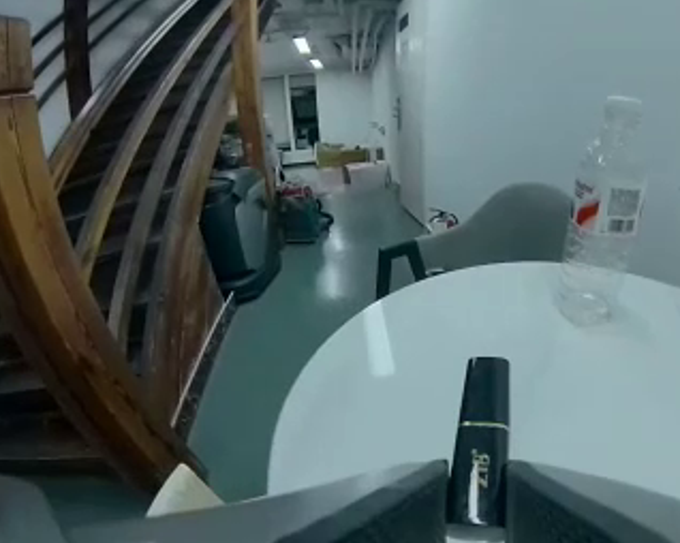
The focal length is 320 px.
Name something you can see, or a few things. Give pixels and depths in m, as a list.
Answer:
- slim black makeup tube [480, 430]: 0.105 m

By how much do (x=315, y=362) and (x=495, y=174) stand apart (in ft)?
3.67

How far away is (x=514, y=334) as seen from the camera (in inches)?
11.35

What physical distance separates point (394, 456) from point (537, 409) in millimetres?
117

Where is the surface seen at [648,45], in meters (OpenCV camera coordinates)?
(0.501, -0.453, 0.350)

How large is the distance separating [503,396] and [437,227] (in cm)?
164.6

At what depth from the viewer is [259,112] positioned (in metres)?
2.41

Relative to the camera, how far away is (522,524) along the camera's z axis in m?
0.07

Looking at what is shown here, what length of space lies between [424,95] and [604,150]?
2.27 meters

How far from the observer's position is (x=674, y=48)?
0.966 ft

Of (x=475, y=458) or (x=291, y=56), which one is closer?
(x=475, y=458)

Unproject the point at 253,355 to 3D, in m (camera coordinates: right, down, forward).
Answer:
(-0.434, 0.399, 1.647)

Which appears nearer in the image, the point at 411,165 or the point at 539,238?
the point at 539,238

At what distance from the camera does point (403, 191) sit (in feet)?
11.34

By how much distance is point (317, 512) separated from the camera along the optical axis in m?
0.07

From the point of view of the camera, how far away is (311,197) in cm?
286.1

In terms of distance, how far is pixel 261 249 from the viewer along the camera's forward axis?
7.213ft

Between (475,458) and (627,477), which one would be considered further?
(627,477)
